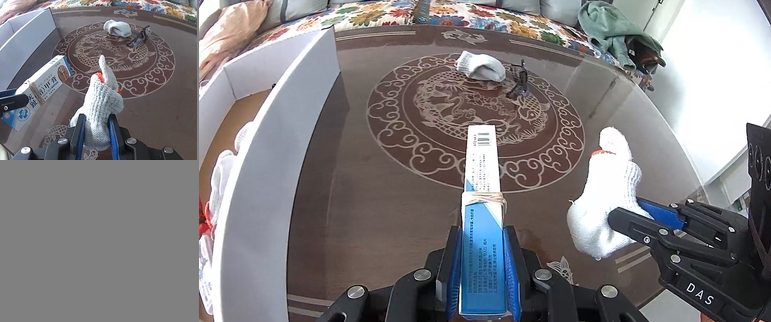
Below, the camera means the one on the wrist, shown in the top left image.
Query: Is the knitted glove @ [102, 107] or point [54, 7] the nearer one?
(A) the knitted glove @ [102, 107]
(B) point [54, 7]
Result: (A)
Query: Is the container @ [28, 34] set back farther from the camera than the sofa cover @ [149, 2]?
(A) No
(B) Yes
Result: (A)
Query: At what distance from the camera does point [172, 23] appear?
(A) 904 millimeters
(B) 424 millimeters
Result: (B)
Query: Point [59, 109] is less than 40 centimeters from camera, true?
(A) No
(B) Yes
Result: (B)
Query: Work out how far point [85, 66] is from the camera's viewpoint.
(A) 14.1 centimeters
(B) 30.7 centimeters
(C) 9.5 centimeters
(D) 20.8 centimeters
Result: (B)
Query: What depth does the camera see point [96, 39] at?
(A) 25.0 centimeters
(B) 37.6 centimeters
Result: (B)
